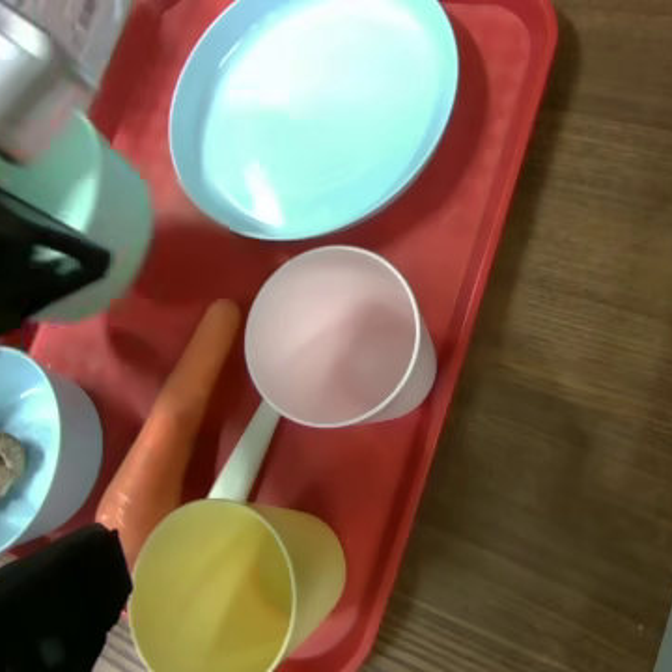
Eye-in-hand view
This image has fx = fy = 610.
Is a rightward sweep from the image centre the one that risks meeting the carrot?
no
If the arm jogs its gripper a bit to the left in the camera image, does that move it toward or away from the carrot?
toward
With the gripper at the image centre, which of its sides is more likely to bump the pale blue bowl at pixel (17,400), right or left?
left
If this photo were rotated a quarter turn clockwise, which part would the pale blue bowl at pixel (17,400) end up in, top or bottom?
top
